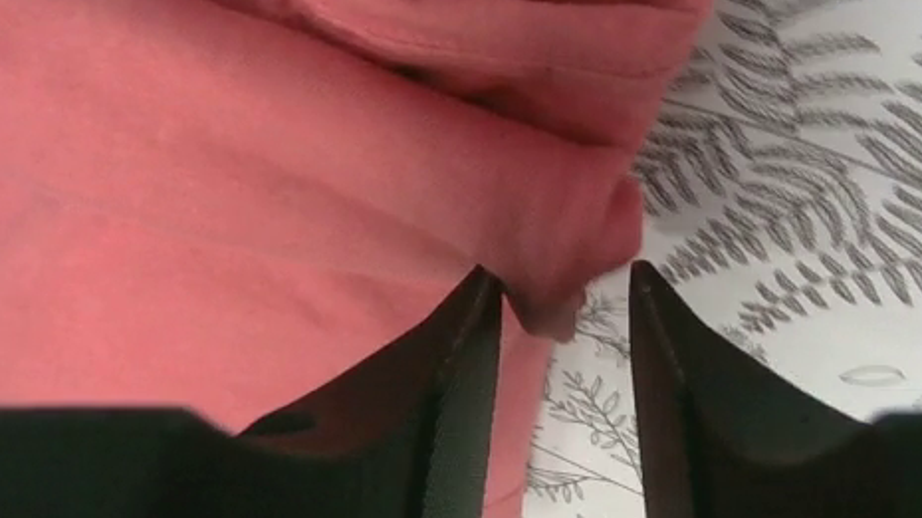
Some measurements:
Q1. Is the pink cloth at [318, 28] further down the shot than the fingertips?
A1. No.

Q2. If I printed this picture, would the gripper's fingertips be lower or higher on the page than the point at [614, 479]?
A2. Higher.

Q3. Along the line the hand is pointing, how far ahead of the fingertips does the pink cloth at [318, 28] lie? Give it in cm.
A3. 2.3 cm.

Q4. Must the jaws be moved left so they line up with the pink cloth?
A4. Yes.

